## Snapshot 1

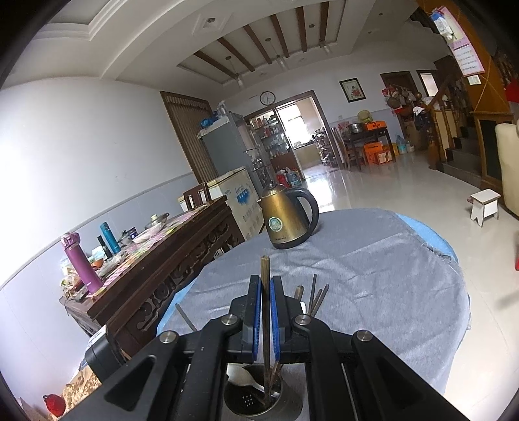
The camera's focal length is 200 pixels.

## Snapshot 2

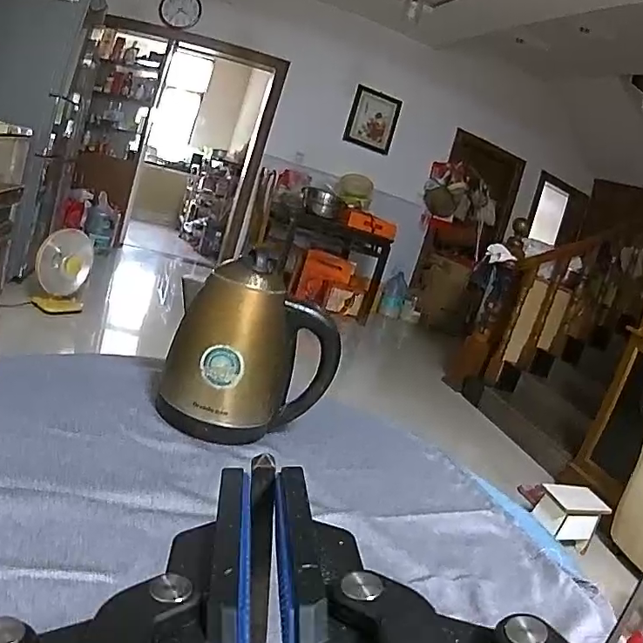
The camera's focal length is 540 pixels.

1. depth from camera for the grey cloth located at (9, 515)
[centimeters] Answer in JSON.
{"result_cm": 40.4}
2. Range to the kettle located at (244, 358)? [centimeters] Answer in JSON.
{"result_cm": 62.5}
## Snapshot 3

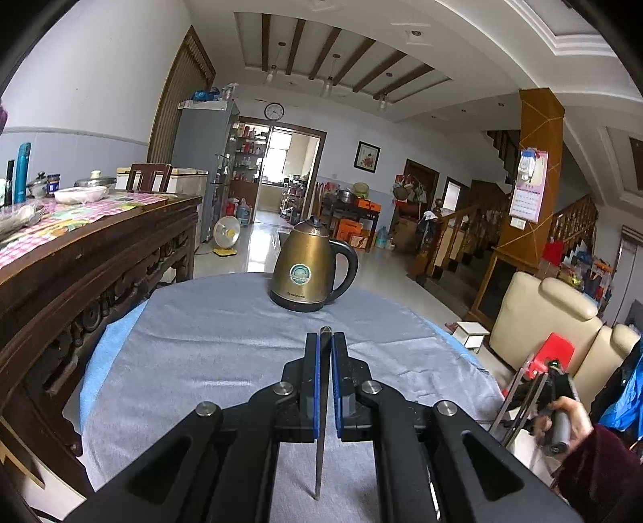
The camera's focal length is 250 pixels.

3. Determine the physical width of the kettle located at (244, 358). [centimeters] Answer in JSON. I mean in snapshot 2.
{"result_cm": 21.5}
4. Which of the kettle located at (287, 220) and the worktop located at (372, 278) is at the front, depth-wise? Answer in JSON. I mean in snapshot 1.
{"result": "worktop"}
